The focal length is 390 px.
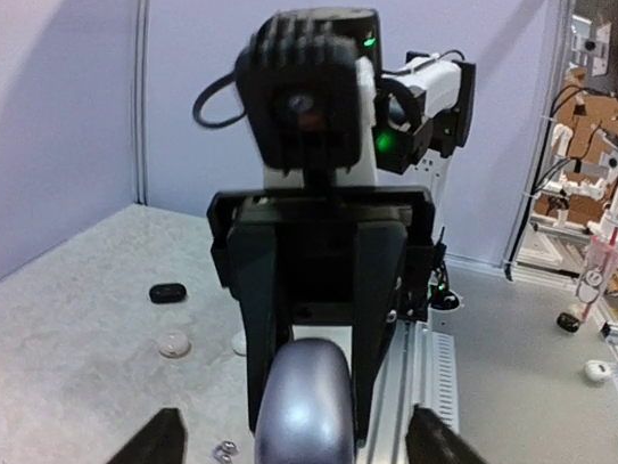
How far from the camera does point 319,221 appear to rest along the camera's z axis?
0.152 metres

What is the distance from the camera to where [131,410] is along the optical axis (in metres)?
0.420

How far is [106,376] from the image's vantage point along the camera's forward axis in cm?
46.1

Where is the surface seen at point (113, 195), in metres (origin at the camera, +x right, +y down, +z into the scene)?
(-0.526, -0.098, 0.951)

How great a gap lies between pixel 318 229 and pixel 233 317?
51.2 cm

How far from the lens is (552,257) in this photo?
977 millimetres

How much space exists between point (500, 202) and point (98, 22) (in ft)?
3.426

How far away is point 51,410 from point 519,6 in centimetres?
110.3

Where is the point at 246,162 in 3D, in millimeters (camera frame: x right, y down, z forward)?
(-158, -176, 963)

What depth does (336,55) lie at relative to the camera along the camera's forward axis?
0.098m

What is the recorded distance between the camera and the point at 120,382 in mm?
457

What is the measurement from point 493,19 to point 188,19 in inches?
28.75

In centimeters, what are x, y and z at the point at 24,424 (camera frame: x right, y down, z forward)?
(-35.3, 24.2, 35.2)

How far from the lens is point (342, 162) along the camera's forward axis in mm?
133

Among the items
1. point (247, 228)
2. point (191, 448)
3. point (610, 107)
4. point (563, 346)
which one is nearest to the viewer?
point (247, 228)

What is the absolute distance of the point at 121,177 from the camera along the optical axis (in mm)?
973

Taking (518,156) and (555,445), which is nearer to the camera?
(555,445)

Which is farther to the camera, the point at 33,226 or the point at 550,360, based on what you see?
the point at 33,226

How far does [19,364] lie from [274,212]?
1.759ft

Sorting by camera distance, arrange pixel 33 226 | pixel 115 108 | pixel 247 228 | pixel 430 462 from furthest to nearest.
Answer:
pixel 115 108 > pixel 33 226 > pixel 247 228 > pixel 430 462

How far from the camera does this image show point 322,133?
0.123 m

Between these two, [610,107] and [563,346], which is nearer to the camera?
[563,346]

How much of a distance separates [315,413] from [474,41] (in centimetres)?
85.8
